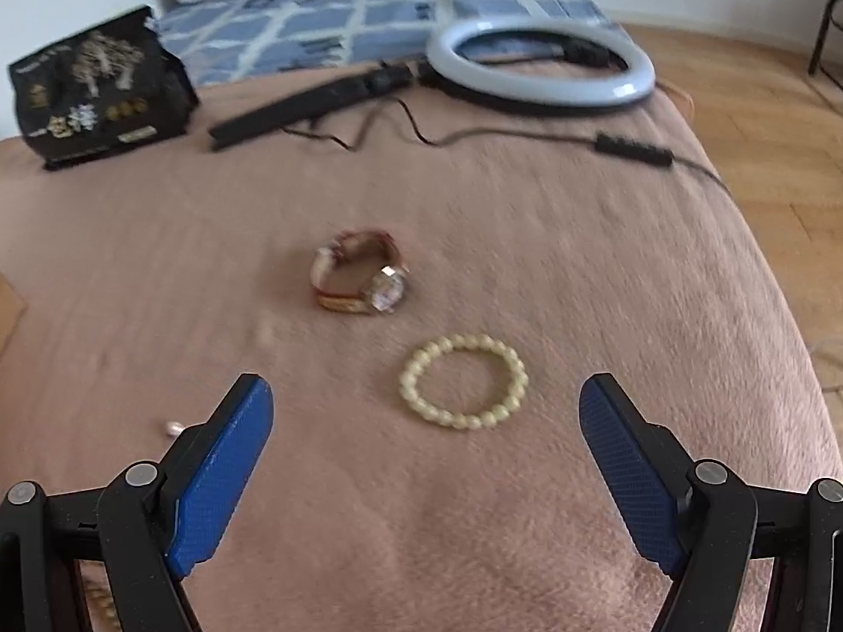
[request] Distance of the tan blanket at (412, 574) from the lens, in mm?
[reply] 172 millimetres
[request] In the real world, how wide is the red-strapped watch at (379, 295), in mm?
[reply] 60 millimetres
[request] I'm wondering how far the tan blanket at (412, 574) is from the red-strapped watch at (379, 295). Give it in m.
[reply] 0.153 metres
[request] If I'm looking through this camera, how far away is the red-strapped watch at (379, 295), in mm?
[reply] 265 millimetres
